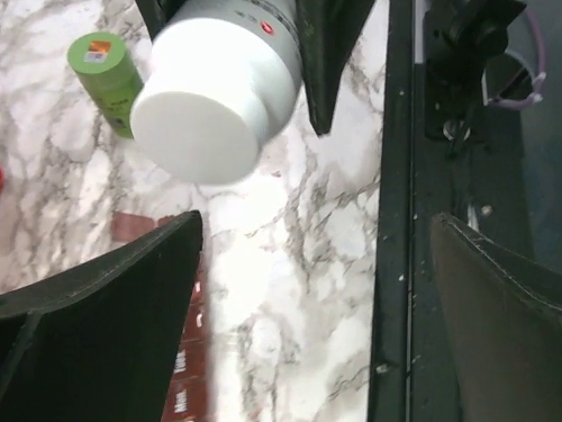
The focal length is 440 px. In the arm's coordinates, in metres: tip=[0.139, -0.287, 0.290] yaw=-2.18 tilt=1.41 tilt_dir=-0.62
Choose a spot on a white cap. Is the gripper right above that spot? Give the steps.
White cap: at (197, 131)
Going straight down, the gripper lands at: (311, 351)
Offset right in the picture ≈ -0.036 m
Offset up in the picture ≈ 0.014 m
Picture right, in the arm's axes = (cos(yaw), sin(yaw)) = (cos(-2.18), sin(-2.18)) = (-0.572, -0.820)
Picture up, in the arm's axes = (-sin(yaw), cos(yaw)) = (0.820, -0.572)
Move = offset right × picture right + offset up × picture up = -0.036 × (-0.572, -0.820) + 0.014 × (0.820, -0.572) = (0.032, 0.022) m
Target = tip + move = (0.139, -0.287) + (0.032, 0.022) = (0.171, -0.265) m
Distance to move = √(0.032² + 0.022²) = 0.039 m
Lined up (within 0.02 m)? 0.039 ≥ 0.02, so no
